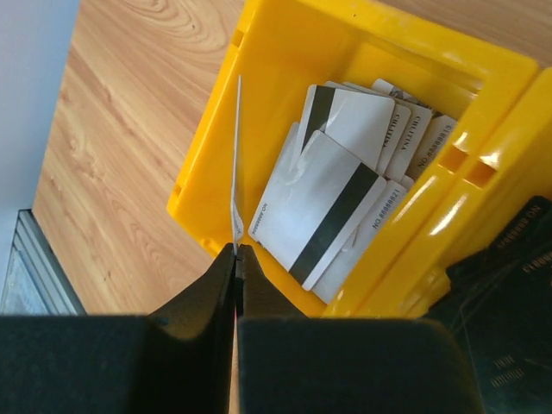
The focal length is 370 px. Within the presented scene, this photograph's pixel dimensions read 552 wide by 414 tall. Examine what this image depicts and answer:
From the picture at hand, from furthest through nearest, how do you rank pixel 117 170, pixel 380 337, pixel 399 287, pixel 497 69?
pixel 117 170 → pixel 399 287 → pixel 497 69 → pixel 380 337

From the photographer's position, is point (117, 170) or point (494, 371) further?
point (117, 170)

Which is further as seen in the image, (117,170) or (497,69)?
(117,170)

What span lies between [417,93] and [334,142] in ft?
0.163

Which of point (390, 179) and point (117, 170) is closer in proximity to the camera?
point (390, 179)

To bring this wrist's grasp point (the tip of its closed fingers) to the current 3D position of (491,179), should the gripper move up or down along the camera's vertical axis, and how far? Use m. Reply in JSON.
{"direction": "up", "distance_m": 0.027}

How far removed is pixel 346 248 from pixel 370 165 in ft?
0.160

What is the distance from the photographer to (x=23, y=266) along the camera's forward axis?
58.1 cm

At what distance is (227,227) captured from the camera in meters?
0.253

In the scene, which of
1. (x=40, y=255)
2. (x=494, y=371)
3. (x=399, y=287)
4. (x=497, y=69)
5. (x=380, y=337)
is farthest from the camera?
(x=40, y=255)

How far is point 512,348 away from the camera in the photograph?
0.170 metres

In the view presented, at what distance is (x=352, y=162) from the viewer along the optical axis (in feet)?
0.674

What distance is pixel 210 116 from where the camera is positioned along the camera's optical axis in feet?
0.616

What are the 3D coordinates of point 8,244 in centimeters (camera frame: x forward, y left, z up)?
(59.6, 45.2, -6.3)

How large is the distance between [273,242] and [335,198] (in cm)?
5.4

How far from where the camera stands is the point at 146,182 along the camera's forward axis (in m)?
0.358

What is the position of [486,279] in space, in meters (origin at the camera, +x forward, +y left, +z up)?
(0.175, -0.096, -0.033)

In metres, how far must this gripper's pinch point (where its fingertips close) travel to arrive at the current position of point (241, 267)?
0.035

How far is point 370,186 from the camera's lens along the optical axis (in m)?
0.201

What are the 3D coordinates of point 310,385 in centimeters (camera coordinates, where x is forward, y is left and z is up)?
(3.0, -0.3, -1.5)

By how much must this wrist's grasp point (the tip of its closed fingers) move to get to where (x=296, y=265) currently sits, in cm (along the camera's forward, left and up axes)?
(8.5, -2.7, -1.8)

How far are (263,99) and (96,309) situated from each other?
1.220 feet

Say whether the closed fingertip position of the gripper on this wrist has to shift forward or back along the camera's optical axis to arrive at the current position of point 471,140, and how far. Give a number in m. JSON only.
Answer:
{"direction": "back", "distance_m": 0.029}

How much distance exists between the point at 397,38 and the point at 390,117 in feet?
0.209

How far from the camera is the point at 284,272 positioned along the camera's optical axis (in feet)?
0.788

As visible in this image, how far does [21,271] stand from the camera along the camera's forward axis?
1.919ft

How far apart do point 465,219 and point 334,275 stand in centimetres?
10.7
